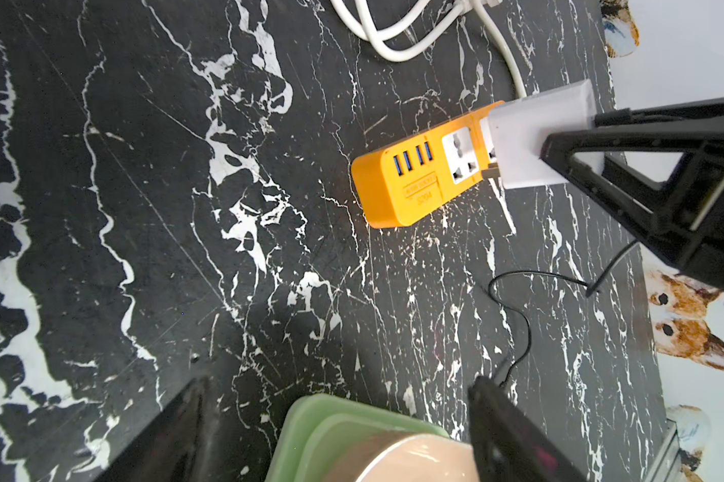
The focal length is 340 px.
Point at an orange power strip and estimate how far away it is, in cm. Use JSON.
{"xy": [419, 172], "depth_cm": 22.3}
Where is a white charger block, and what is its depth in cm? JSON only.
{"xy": [554, 111], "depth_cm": 18.7}
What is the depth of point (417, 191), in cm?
22.2
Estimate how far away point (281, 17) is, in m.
0.211
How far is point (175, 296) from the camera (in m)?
0.166
